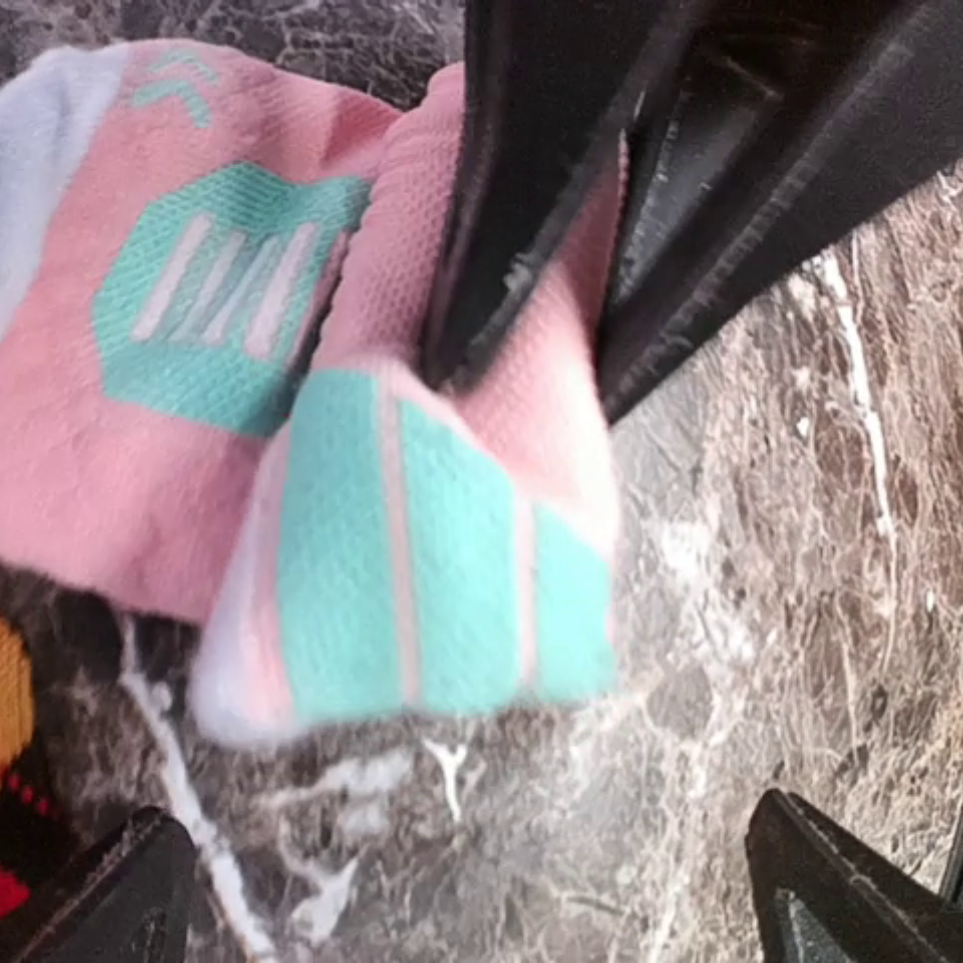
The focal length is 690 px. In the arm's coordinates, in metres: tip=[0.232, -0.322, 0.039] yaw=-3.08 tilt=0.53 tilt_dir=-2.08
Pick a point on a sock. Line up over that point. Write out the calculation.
Sock: at (422, 562)
Going straight down, the gripper lands at: (428, 785)
Offset right in the picture ~ -0.011 m
Offset up in the picture ~ 0.046 m
Picture right, in the arm's axes = (cos(yaw), sin(yaw)) = (cos(-3.08), sin(-3.08)) = (-0.998, -0.062)
Picture up, in the arm's axes = (-sin(yaw), cos(yaw)) = (0.062, -0.998)
Move = offset right * picture right + offset up * picture up = -0.011 * (-0.998, -0.062) + 0.046 * (0.062, -0.998) = (0.014, -0.045) m
Goal = tip + move = (0.232, -0.322) + (0.014, -0.045) = (0.246, -0.367) m
Distance to move = sqrt(0.014**2 + (-0.045)**2) = 0.047 m
Lined up to begin with (within 0.02 m)? 0.047 >= 0.02, so no
